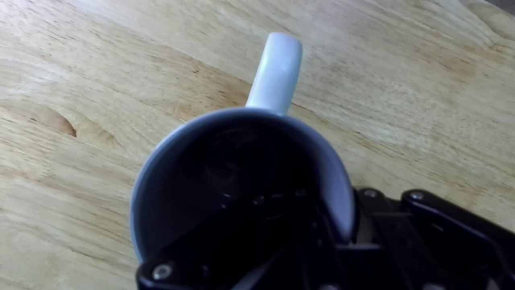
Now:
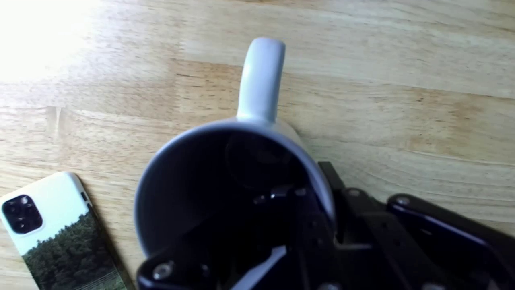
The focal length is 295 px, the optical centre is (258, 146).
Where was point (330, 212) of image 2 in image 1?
on the gripper
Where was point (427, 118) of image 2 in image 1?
[198, 91]
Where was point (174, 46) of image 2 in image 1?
out of view
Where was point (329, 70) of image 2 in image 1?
[114, 15]
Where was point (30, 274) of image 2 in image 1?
out of view
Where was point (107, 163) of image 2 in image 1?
out of view
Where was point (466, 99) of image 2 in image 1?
[237, 84]
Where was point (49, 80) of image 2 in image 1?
out of view
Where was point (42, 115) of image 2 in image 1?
out of view
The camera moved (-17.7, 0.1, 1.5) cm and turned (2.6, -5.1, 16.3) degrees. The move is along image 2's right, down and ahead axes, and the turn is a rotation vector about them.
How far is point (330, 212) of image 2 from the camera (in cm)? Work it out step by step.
Same point in image 1: it moves with the camera, so can't triangulate
Estimated depth: about 12.2 cm
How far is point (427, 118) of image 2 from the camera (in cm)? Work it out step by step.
Same point in image 1: (198, 91)
Lens distortion: small
Corrected for the turn = (198, 91) rotated by (-2.6, 5.1, -16.3) degrees = (214, 120)
Parallax in x = 214 - 427 = -213 px
Pixels from centre = 214 - 258 = -44 px
Depth = (focal length * move right - pixels from centre * move ahead) / parallax = (295 * (-17.7) - (-44) * 1.5) / (-213) = (-5221.5 - (-66)) / (-213) = -5155.5 / (-213) = 24.2 cm
